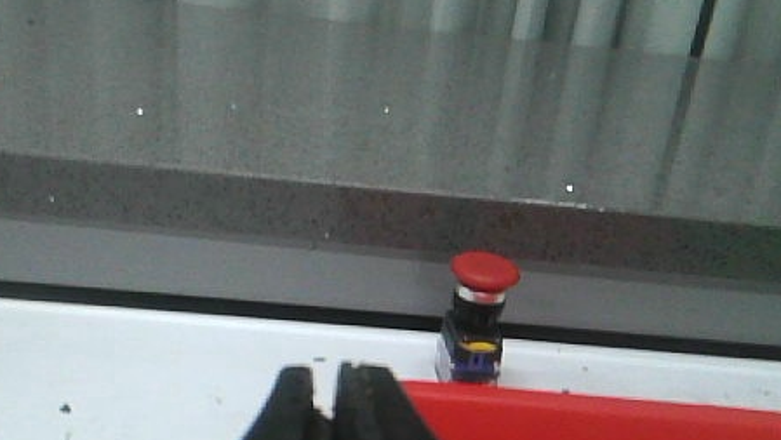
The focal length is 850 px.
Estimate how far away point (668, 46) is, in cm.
109.1
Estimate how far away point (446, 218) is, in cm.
53.0
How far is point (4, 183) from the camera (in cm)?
52.1
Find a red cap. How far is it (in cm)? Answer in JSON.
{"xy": [489, 272], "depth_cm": 47.6}
